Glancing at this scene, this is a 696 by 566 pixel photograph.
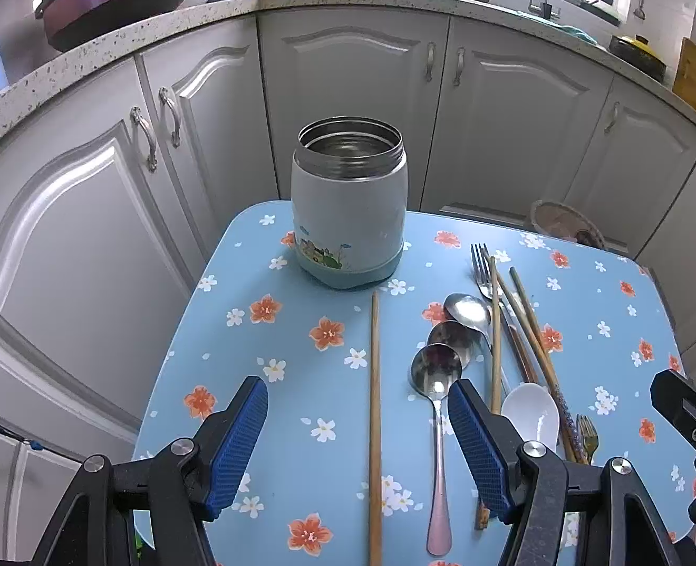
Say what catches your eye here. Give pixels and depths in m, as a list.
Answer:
- open steel-lined food jar (350, 204): 0.232 m

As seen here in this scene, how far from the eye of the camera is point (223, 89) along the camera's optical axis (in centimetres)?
55.8

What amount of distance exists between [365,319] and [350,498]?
0.490ft

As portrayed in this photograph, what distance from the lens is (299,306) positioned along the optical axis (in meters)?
0.290

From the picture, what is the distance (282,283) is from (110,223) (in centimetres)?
26.7

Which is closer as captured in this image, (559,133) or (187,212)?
(187,212)

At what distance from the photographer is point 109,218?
339mm

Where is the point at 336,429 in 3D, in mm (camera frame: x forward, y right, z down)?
(221, -9, 107)

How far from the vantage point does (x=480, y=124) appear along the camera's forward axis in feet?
2.424

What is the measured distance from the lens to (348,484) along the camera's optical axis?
195mm

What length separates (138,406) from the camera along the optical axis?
0.416 meters

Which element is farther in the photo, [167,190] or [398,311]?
[167,190]

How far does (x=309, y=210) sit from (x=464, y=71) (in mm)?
678

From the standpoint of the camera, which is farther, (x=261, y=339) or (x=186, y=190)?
(x=186, y=190)

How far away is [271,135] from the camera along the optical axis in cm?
86.5

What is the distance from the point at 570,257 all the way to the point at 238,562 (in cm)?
46.3

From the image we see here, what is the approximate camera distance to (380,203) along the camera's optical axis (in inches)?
9.40

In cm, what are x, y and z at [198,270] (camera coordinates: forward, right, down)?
(60.4, -29.9, -2.8)
